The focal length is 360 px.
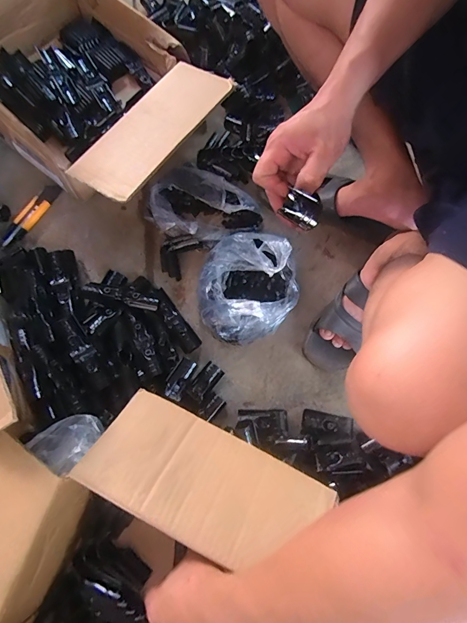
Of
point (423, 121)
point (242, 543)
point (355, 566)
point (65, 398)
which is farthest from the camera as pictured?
point (65, 398)

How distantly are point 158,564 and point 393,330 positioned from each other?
50.5 cm

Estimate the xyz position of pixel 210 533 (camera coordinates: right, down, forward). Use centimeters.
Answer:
(-2.5, 24.3, 41.4)

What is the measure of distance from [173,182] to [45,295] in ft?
1.008

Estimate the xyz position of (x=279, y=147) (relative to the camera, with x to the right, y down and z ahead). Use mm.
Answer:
(51, -180, 379)

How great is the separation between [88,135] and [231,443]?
2.004 ft

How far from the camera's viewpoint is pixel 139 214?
2.298 ft

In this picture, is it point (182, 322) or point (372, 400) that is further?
point (182, 322)

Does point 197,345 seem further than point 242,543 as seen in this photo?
Yes

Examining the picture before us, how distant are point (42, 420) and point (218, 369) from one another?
0.293 m

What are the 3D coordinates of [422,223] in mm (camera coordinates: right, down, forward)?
(243, -113, 441)

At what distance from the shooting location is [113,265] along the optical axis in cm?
68.6

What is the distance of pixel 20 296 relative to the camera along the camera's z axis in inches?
25.96

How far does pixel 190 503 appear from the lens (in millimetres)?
431

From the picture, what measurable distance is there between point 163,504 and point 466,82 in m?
0.610

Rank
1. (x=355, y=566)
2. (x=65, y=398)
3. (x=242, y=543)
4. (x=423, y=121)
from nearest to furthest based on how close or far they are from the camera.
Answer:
(x=355, y=566) < (x=242, y=543) < (x=423, y=121) < (x=65, y=398)

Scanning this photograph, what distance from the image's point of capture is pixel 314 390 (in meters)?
0.632

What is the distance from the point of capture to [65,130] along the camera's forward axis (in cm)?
66.1

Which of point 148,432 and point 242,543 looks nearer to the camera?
point 242,543

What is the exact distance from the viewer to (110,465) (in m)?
0.452

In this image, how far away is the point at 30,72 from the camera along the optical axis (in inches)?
26.01

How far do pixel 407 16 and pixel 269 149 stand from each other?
0.198 meters

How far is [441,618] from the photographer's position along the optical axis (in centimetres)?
20.6
